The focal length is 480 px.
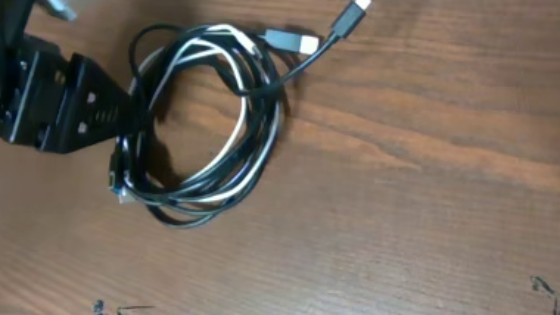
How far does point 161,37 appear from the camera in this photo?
0.43 metres

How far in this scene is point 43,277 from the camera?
42.5 centimetres

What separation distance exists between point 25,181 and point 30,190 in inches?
0.43

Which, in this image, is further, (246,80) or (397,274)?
(246,80)

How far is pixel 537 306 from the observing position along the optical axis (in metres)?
0.26

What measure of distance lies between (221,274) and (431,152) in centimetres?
17.3

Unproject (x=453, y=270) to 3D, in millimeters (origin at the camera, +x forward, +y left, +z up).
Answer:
(284, -107, -70)

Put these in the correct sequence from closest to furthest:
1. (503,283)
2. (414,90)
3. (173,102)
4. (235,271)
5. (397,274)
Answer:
(503,283) → (397,274) → (414,90) → (235,271) → (173,102)

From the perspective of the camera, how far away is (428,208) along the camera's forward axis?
300 millimetres

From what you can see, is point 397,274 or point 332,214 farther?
point 332,214

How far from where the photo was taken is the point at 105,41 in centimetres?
46.0

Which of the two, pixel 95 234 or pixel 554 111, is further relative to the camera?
pixel 95 234

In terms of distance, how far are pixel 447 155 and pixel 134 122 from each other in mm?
231

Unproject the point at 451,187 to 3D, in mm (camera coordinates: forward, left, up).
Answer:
(297, -110, -19)

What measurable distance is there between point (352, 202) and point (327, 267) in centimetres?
4.7

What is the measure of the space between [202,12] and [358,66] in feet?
0.51

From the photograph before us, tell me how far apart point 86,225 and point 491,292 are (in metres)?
0.33

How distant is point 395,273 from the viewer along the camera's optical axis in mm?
299

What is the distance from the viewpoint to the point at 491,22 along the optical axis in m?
0.31

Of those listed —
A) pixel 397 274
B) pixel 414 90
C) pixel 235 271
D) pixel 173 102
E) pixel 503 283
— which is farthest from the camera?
pixel 173 102

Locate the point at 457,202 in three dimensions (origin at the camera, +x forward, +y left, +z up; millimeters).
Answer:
(293, -113, -28)

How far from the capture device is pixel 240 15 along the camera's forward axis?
0.40 meters

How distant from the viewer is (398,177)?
0.31 meters
